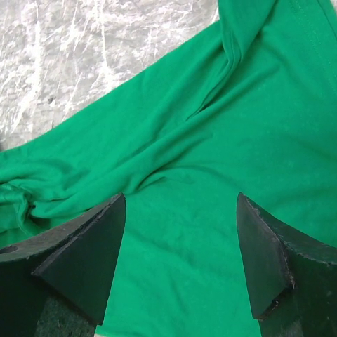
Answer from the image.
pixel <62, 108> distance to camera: 371 mm
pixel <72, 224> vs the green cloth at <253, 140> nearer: pixel <72, 224>
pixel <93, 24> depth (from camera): 363 mm
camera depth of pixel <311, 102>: 250 mm
